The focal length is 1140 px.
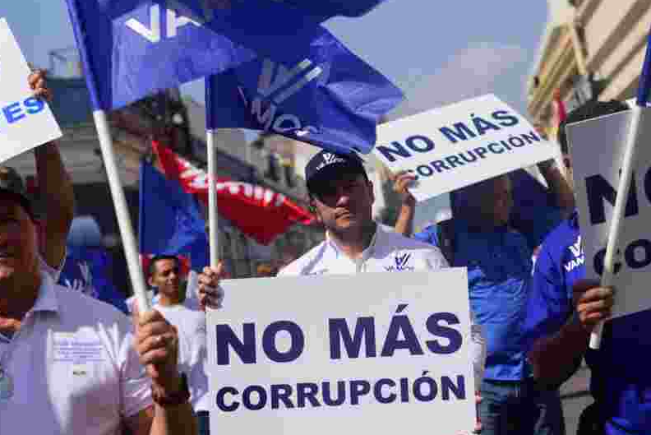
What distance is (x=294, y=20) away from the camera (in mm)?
3951

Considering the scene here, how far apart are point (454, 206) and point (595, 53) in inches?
686

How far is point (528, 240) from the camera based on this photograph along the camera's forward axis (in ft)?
20.7

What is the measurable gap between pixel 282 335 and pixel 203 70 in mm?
986

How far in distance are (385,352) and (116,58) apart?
140cm

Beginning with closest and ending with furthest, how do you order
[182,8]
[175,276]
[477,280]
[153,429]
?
[153,429], [182,8], [477,280], [175,276]

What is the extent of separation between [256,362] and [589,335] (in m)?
1.20

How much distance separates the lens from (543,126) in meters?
32.5

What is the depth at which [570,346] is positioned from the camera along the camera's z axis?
3387 mm

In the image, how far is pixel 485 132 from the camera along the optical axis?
645 centimetres

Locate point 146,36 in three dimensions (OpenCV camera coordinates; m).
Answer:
(-0.54, -0.55, 3.48)

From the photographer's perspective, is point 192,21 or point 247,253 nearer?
point 192,21

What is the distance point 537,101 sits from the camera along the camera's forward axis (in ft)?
112

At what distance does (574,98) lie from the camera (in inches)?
1020

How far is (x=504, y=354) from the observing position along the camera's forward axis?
18.7 ft

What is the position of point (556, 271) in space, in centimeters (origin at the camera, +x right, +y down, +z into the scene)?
(76, 18, 370)

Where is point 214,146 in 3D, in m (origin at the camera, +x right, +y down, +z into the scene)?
(-0.45, -0.28, 4.56)

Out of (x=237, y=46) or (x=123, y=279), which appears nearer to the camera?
(x=237, y=46)

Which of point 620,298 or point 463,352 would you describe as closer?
point 620,298

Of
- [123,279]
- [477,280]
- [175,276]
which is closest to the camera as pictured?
[477,280]

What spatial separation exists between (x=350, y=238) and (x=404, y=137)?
201 centimetres

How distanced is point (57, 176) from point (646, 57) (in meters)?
2.13

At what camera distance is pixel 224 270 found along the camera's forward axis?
13.8 ft
